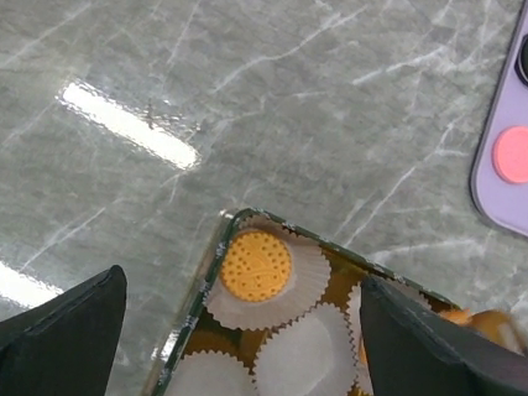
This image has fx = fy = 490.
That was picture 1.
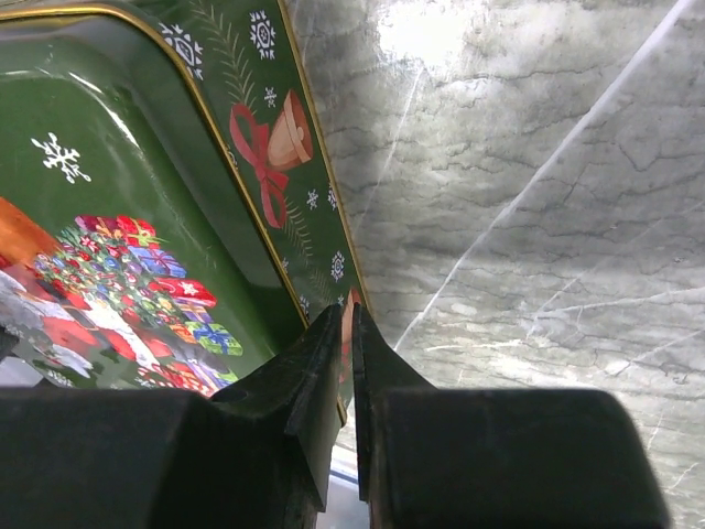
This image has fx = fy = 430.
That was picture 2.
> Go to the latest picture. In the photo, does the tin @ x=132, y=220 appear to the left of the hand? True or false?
true
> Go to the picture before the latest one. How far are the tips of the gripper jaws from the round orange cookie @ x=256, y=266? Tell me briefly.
Distance from the claw tips to the round orange cookie @ x=256, y=266 is estimated at 17.3 cm.
